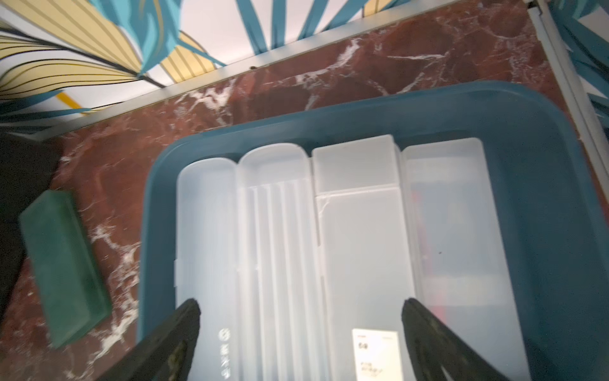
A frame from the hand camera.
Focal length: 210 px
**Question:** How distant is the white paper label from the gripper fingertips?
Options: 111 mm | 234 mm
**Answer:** 111 mm

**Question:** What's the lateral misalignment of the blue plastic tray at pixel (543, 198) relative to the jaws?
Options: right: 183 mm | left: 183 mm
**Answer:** right: 183 mm

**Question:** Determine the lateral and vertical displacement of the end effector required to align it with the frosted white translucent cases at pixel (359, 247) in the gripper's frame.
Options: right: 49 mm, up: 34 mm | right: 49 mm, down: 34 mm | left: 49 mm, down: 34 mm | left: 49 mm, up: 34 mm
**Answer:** right: 49 mm, down: 34 mm

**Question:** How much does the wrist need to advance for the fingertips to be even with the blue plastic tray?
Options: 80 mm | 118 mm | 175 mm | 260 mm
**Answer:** 80 mm

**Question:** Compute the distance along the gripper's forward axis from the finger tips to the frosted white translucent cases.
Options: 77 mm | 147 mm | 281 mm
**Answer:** 77 mm

